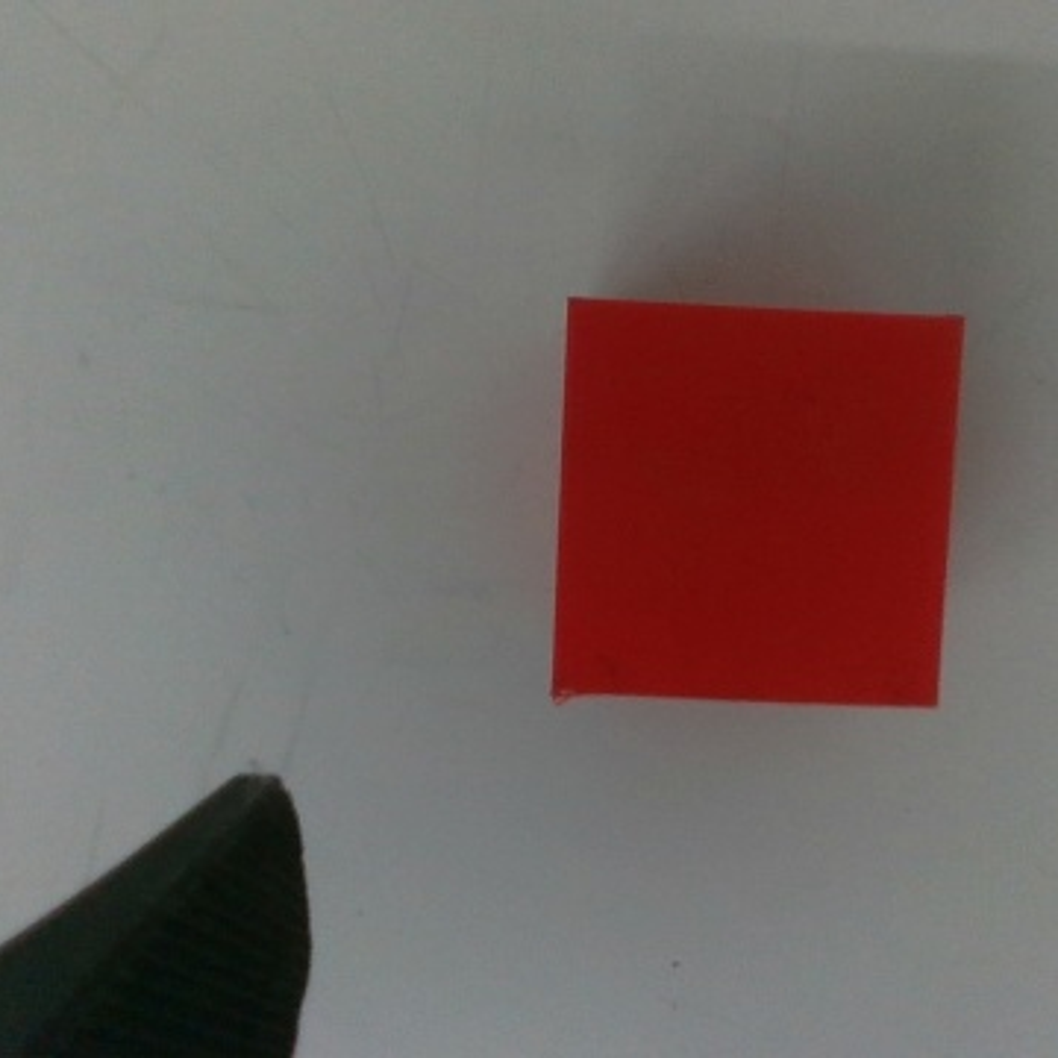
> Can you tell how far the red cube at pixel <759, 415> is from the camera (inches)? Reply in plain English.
Along the camera's viewing axis, the red cube at pixel <759, 415> is 6.6 in out.
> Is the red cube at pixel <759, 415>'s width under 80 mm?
Yes.
